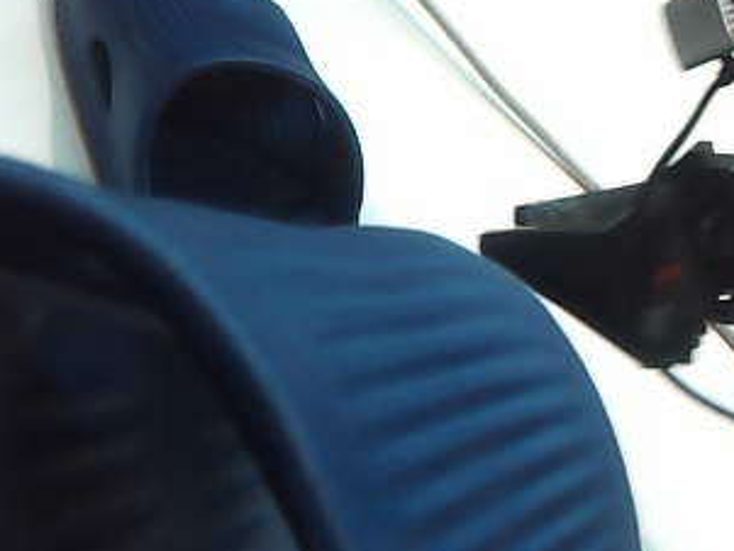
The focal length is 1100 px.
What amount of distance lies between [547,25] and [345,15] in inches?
5.86

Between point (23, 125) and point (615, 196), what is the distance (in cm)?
26.8

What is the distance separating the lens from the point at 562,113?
0.671m

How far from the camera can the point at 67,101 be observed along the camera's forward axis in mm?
528

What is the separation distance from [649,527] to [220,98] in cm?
29.2

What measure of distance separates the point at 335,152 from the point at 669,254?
0.192m

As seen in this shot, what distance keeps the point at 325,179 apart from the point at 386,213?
5.8 cm

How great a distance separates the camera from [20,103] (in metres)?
0.517

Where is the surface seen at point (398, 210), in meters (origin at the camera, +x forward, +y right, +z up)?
(0.574, 0.016, 0.033)

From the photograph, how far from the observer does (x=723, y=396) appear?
0.602 m

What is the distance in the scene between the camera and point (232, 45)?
0.482 meters

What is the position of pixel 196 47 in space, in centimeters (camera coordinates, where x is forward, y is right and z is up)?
(47.3, -6.9, 9.3)

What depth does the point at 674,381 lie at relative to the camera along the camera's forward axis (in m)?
0.592

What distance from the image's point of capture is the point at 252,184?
0.520 meters

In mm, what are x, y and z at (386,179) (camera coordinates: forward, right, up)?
(582, 10, 50)

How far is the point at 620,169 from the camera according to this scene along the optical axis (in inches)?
26.27

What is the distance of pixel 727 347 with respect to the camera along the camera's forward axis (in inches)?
24.56
